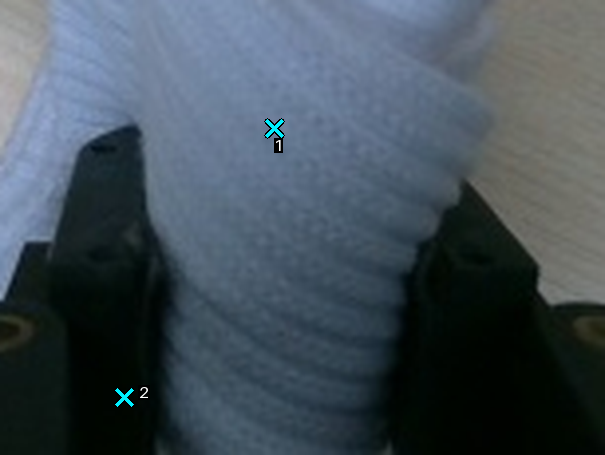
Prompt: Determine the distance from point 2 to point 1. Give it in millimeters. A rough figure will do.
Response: 28 mm

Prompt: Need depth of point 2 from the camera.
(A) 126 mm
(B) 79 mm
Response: B

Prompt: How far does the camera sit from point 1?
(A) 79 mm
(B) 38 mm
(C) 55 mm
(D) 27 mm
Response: A

